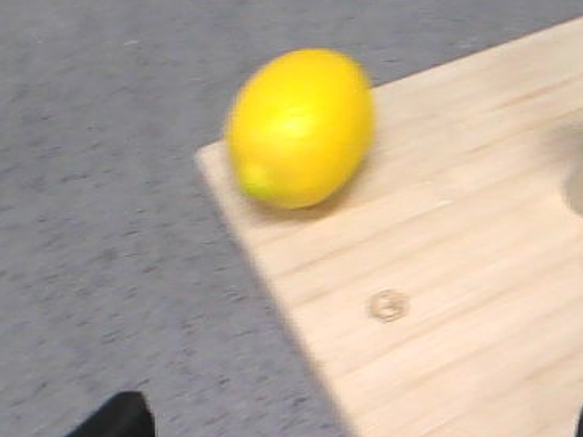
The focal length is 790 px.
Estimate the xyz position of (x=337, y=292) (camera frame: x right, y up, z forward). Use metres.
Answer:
(0.021, -0.033, 0.352)

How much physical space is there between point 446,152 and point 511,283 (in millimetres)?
90

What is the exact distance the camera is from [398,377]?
0.321m

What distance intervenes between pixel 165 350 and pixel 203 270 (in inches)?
1.84

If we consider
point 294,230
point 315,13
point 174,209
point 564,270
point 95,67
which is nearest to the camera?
point 564,270

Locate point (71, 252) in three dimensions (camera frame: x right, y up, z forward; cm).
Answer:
(-10.7, -1.7, 40.0)

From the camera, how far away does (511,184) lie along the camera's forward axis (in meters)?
0.392

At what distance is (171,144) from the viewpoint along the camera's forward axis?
45.0cm

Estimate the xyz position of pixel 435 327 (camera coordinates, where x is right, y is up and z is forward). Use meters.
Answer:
(0.062, -0.047, 0.336)

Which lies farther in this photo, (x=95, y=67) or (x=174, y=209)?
(x=95, y=67)

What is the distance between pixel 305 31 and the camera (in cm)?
51.9

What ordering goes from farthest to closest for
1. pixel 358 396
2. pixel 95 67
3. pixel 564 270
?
pixel 95 67
pixel 564 270
pixel 358 396

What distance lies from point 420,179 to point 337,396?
0.130 meters

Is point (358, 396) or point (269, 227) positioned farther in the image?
point (269, 227)

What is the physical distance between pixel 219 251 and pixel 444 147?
0.425ft

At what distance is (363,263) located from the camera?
0.362 metres

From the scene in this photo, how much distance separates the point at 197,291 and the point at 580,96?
0.787 feet

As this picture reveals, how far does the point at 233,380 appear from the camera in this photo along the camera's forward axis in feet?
1.136

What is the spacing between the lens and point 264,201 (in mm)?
365

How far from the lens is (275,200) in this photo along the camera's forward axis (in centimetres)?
36.0

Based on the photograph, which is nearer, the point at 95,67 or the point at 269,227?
the point at 269,227

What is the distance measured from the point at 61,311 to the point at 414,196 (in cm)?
17.6

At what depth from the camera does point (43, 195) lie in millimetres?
427
